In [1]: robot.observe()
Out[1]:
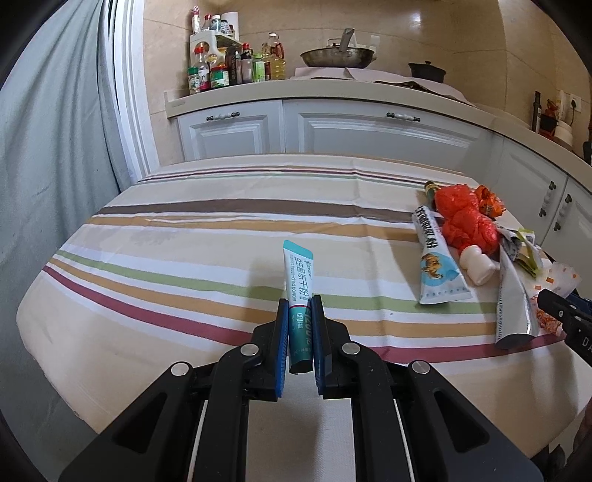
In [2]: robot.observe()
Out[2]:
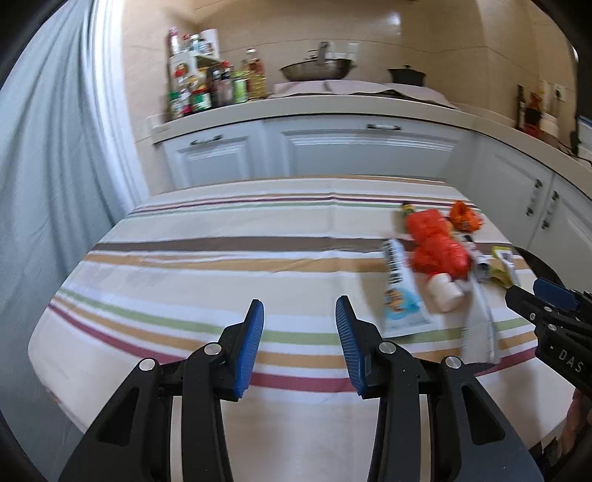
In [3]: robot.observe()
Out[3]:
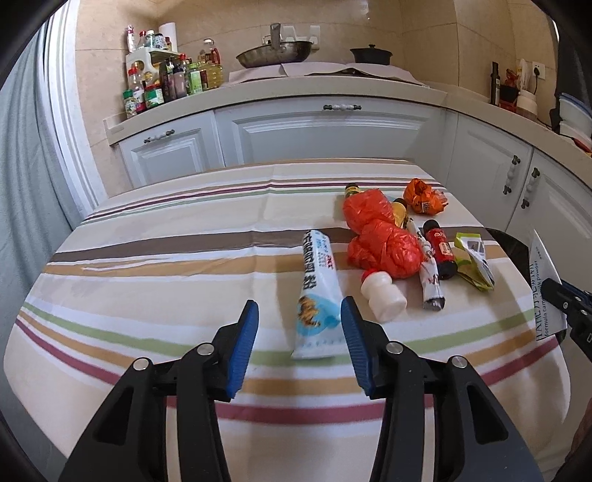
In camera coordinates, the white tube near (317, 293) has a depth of 0.15 m.
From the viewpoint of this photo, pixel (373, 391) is 0.06 m away.
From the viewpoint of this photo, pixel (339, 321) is 0.14 m away.
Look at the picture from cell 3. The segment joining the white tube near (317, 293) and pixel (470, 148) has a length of 0.77 m.
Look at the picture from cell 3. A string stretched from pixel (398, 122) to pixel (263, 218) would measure 0.66 m.
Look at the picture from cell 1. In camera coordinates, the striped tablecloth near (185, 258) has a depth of 0.20 m.
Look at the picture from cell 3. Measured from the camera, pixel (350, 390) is 0.12 m away.
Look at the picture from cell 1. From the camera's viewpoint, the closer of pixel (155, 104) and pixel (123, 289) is pixel (123, 289).
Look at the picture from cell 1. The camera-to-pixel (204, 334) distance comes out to 0.14 m.
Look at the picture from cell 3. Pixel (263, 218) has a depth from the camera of 0.27 m.
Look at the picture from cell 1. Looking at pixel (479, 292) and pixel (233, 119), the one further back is pixel (233, 119).
